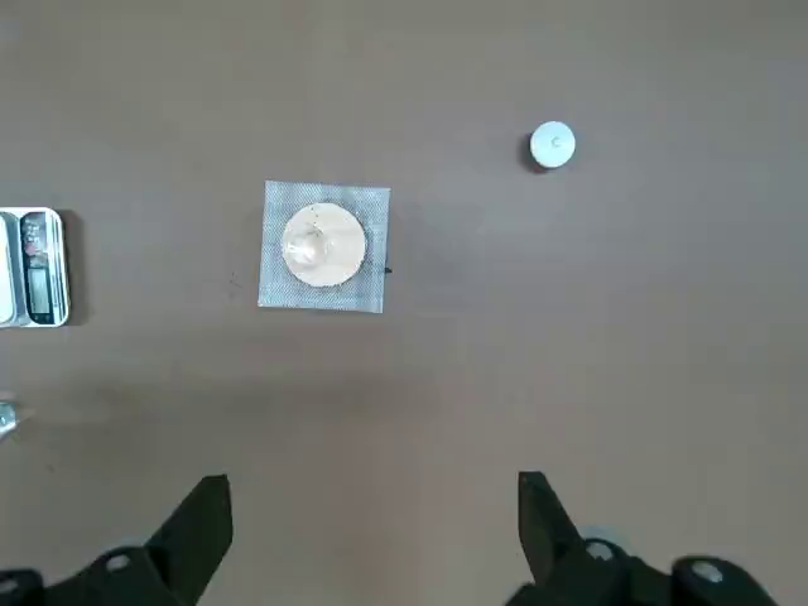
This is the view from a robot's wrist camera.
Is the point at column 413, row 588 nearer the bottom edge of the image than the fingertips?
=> Yes
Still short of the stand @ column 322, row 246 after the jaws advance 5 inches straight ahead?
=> Yes
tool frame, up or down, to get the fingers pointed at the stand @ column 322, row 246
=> Up
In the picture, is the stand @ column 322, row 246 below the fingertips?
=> No
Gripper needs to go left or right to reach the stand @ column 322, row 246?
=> left
